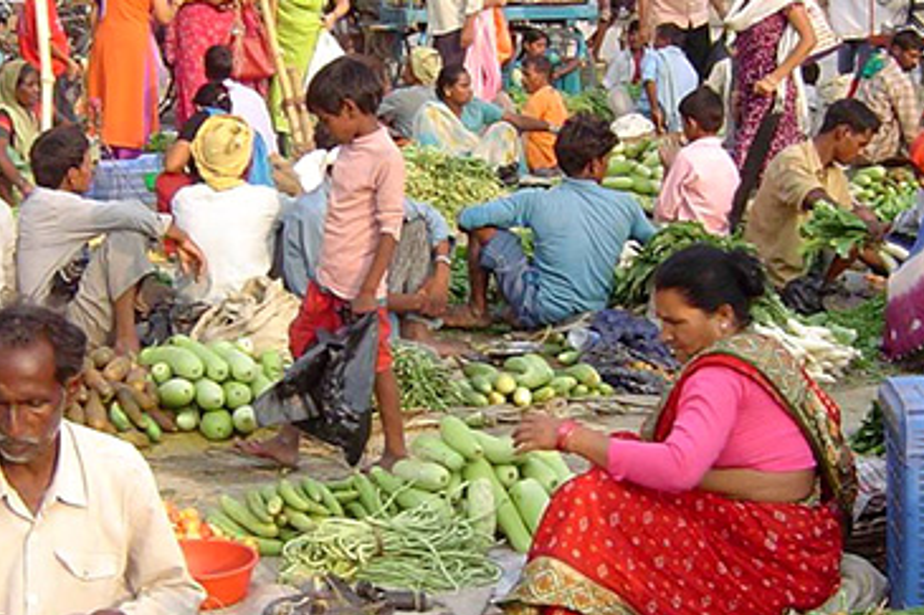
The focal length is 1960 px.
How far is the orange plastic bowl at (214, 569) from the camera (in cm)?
551.6
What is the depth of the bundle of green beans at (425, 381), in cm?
802.3
